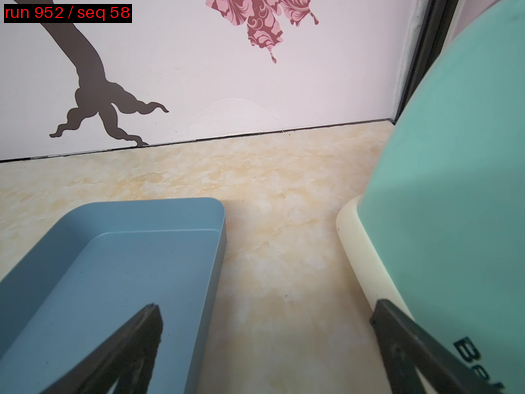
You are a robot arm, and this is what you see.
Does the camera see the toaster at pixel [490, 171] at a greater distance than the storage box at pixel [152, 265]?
no
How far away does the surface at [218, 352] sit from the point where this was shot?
178 millimeters
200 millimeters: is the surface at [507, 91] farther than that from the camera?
no
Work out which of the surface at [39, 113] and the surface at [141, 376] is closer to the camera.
the surface at [141, 376]
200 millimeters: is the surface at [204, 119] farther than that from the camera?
yes
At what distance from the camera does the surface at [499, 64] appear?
85 millimeters
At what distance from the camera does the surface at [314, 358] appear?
168 millimeters
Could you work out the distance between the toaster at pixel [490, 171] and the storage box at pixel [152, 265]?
272 millimeters
